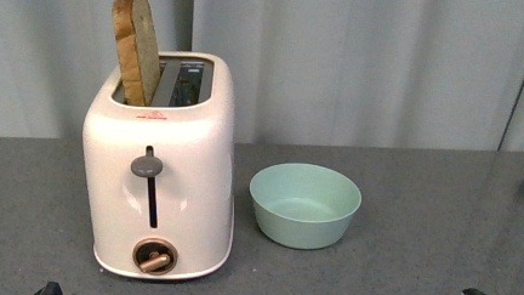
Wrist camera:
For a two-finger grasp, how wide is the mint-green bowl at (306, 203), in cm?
approx. 11.4 cm
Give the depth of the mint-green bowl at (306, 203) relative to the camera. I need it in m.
approx. 0.580 m
